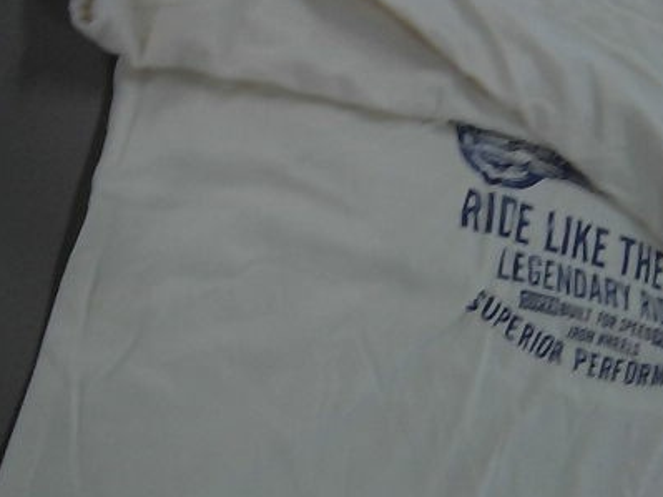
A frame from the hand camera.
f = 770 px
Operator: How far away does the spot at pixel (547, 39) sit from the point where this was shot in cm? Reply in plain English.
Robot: That's 31.3 centimetres.
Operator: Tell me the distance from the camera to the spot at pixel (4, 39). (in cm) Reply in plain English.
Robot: It's roughly 22.7 centimetres from the lens.
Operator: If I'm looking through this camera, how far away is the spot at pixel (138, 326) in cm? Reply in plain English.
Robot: Looks like 24.2 centimetres.
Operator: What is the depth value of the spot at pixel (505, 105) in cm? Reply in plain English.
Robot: Depth: 30.3 centimetres.
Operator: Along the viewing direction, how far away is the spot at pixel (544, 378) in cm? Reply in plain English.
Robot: That's 31.4 centimetres.
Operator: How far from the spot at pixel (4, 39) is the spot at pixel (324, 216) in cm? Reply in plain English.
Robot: About 12.0 centimetres, straight-line.
